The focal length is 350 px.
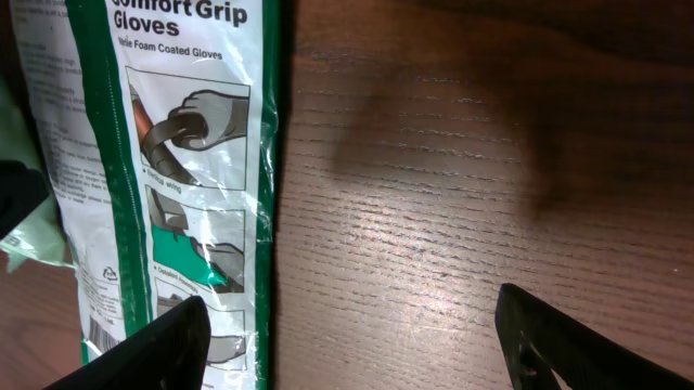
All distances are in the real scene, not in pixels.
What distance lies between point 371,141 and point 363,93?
0.052 ft

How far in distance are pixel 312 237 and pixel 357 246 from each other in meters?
0.02

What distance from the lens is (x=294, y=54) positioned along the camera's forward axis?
118 millimetres

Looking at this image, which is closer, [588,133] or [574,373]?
[574,373]

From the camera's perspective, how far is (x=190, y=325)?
0.09 meters

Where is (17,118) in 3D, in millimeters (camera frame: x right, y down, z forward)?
(-150, -34, 160)

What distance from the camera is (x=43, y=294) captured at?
0.795 feet

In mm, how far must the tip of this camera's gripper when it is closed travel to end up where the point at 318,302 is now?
60

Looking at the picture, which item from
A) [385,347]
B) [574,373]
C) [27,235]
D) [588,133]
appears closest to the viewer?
[574,373]

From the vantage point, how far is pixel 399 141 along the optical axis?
116 millimetres

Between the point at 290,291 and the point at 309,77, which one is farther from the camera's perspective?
the point at 290,291

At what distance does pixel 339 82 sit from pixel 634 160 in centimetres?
8.8

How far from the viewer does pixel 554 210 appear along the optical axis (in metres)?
0.11

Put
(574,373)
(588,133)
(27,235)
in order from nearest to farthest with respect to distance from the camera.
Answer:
(574,373)
(588,133)
(27,235)

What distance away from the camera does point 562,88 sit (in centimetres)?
9.5

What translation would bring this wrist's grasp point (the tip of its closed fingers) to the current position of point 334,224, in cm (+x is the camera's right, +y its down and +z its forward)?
(-0.3, -2.3, 4.1)

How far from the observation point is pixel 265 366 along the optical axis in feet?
0.56

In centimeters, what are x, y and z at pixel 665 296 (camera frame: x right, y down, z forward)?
(9.5, 3.1, 10.3)

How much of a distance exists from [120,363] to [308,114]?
8.9 cm

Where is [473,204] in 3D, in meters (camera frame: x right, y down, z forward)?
(0.042, 0.003, 0.114)

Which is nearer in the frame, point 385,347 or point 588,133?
point 588,133

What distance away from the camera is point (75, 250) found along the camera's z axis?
183mm

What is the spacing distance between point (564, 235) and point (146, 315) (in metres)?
0.19

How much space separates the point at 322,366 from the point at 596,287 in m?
0.12

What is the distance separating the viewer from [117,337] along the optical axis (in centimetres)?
19.4

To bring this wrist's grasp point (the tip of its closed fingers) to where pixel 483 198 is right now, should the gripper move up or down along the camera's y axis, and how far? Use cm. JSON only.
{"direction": "up", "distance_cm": 3.3}

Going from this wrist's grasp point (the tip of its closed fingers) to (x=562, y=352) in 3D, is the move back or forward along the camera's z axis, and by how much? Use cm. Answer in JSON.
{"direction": "back", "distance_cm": 2.8}
